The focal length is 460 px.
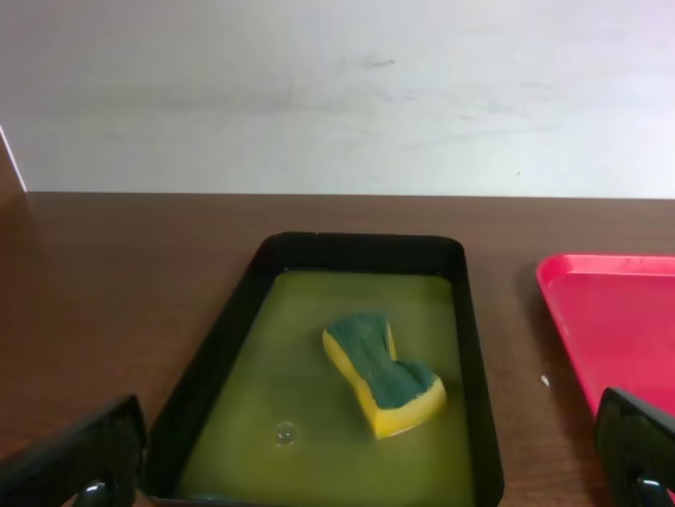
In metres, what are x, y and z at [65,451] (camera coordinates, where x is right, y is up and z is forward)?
(-0.043, -0.031, 0.075)

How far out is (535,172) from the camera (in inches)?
22.82

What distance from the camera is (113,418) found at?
8.8 cm

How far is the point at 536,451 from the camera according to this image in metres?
0.272

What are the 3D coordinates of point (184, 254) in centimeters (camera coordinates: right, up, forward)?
(-16.6, -0.1, 51.5)

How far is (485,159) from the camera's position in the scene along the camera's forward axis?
1.902ft

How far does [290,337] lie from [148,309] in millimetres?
144

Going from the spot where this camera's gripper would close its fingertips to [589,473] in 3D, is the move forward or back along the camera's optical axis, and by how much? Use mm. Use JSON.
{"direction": "forward", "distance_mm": 161}

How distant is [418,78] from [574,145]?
8.51 inches

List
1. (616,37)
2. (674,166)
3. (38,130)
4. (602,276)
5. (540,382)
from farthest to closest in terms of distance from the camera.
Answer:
(38,130), (674,166), (616,37), (602,276), (540,382)

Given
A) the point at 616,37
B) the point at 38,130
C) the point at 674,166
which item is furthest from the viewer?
the point at 38,130

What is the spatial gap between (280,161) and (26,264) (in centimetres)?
31.0

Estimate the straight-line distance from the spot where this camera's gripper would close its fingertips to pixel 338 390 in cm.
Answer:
23.7

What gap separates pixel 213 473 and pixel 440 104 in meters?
0.463

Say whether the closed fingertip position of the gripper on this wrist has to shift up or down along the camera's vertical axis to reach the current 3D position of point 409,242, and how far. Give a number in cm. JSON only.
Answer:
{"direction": "up", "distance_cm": 4.4}

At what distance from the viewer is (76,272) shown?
0.495 meters

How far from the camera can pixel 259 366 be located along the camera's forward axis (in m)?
0.349

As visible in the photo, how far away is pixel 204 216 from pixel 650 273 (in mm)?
510

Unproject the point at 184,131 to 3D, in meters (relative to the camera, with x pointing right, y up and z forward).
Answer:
(-0.200, 0.160, 0.619)

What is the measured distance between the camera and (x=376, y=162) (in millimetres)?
602

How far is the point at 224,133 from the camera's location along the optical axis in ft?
2.007

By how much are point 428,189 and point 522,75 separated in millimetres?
180

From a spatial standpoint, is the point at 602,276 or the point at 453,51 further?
the point at 453,51

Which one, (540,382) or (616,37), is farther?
(616,37)

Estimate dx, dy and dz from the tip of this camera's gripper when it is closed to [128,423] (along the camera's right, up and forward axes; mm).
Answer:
(-48, 1, -2)

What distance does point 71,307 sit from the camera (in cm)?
43.9
